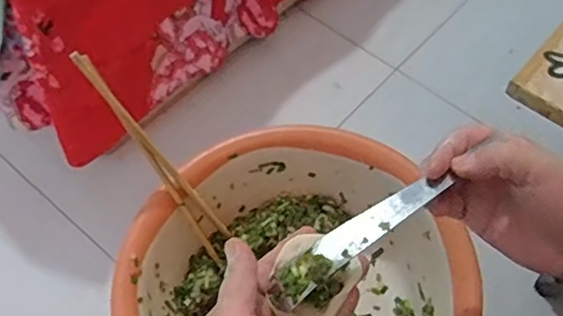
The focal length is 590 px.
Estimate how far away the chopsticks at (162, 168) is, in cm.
49.3
